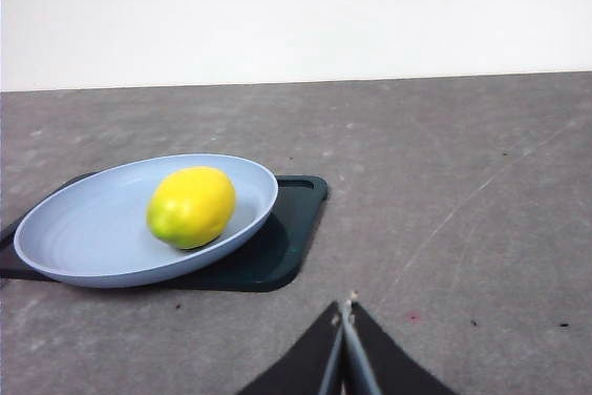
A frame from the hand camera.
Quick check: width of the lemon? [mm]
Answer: 56 millimetres
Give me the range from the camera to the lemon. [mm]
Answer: 340 millimetres
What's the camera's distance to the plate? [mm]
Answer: 391 millimetres
